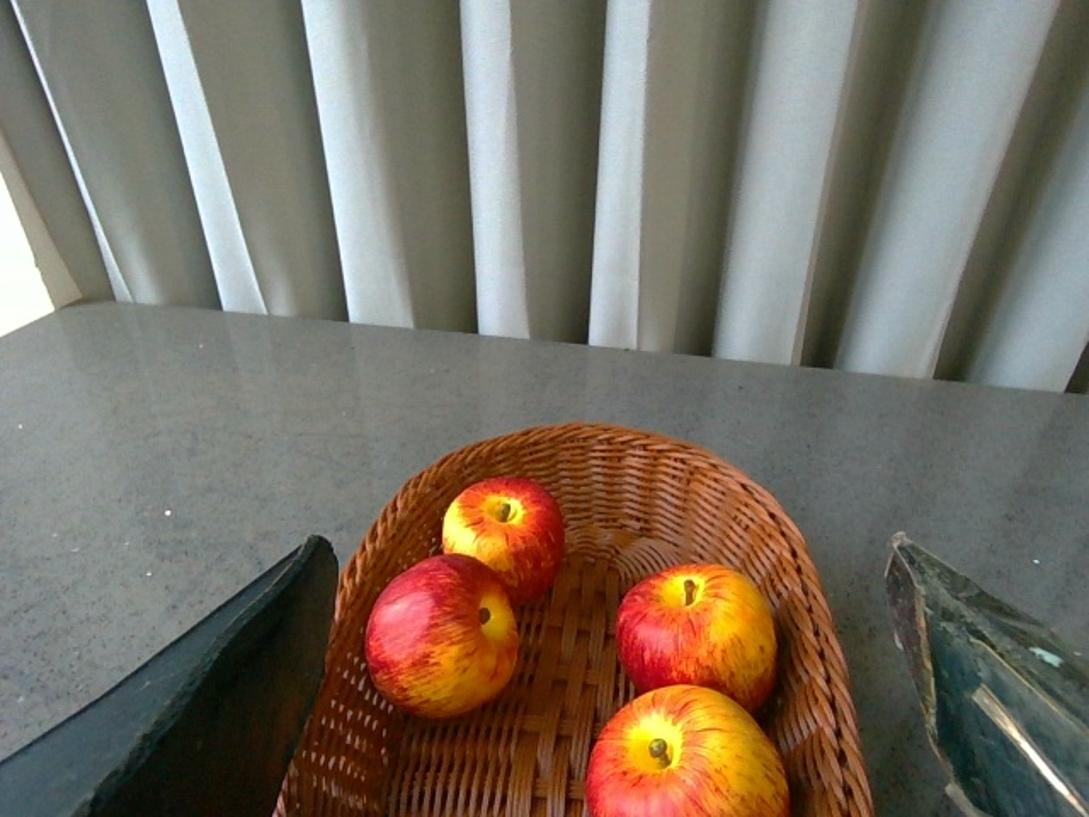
To pick up the apple near <439, 625>, how wide is it across? Measure in centimetres.
7.0 centimeters
Find the depth of the basket. Measure in centimetres.
44.4 centimeters
